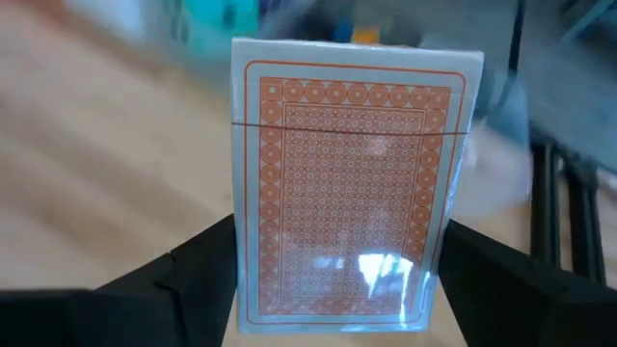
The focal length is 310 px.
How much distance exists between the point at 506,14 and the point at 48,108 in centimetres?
323.7

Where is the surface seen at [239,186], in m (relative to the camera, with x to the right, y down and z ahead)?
(-0.019, 0.003, 0.087)

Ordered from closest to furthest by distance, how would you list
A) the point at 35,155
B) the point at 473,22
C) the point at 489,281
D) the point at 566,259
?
the point at 489,281
the point at 35,155
the point at 566,259
the point at 473,22

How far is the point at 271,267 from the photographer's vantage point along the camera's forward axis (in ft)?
0.306

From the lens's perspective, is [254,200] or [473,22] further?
[473,22]

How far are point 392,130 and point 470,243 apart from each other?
0.037 metres

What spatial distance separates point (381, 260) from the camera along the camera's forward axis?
0.094m

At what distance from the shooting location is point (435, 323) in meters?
0.289

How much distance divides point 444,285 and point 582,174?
0.477m

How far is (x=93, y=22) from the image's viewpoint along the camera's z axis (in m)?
0.365

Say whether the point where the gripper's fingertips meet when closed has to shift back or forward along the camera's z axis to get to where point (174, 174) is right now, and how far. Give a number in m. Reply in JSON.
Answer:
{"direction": "forward", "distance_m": 0.188}

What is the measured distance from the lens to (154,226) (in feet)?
0.883

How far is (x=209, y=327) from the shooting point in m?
0.078

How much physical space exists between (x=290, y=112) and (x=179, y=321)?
0.177ft

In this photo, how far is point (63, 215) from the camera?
0.255m

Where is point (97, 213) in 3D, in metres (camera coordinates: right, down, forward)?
(-0.178, 0.033, 0.263)

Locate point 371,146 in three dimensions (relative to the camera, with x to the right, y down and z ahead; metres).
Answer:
(0.017, -0.007, 0.084)

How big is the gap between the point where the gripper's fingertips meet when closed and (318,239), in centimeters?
1.9

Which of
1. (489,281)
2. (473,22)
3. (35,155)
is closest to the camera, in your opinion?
(489,281)

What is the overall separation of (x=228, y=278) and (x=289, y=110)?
0.164 feet

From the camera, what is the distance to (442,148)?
0.278 ft

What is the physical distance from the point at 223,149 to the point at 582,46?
11.591ft

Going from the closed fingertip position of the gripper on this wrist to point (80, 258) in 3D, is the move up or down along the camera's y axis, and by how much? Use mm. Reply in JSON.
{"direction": "down", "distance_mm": 48}

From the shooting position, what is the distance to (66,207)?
259 mm

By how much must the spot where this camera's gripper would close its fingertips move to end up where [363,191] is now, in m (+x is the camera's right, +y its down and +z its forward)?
(0.005, -0.014, -0.021)

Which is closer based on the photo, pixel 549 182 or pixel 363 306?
pixel 363 306

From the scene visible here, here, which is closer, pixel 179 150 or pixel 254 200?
pixel 254 200
